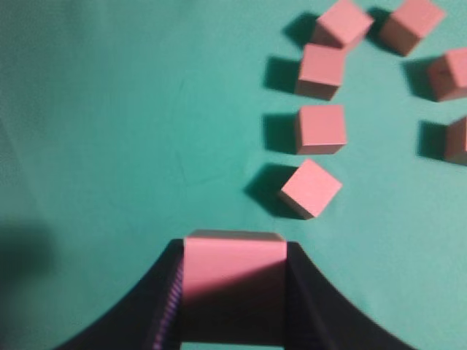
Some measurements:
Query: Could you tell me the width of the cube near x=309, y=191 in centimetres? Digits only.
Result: 2.9
